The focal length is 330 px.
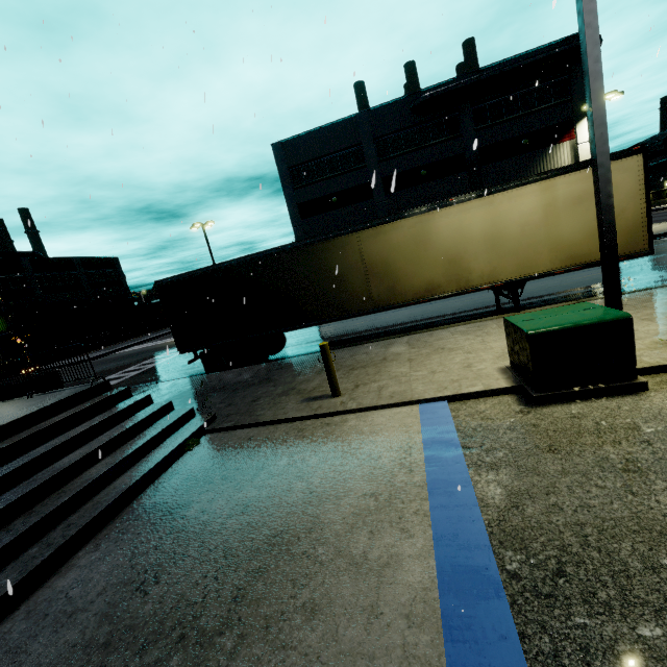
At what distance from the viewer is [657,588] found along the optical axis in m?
2.40

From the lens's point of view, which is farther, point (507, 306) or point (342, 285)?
point (507, 306)

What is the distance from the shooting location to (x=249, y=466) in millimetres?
5387

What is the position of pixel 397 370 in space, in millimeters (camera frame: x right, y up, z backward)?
(1504, -868, -7824)

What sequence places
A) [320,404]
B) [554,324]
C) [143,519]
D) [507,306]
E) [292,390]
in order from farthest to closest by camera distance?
[507,306] → [292,390] → [320,404] → [554,324] → [143,519]

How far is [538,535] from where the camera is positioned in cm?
303

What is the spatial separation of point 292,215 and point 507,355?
92.0 feet

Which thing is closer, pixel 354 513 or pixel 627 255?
pixel 354 513

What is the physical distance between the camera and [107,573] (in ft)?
12.5

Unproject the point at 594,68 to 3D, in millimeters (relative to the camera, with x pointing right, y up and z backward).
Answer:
(3908, 3970, -4992)

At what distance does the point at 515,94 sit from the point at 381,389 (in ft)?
101

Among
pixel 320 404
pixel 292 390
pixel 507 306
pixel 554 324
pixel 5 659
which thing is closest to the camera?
pixel 5 659

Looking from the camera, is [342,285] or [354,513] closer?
[354,513]

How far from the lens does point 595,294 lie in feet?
36.7

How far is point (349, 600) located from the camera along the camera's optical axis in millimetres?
2816

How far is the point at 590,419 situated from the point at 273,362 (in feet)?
30.3

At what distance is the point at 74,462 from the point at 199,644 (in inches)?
164

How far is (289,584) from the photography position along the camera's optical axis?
3.11 metres

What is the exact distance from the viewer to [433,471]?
13.7 feet

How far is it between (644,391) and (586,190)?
22.0 ft

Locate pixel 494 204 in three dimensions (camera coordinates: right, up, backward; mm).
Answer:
(4590, 3669, -9508)

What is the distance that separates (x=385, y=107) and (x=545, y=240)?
2483 centimetres

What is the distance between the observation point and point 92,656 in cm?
290
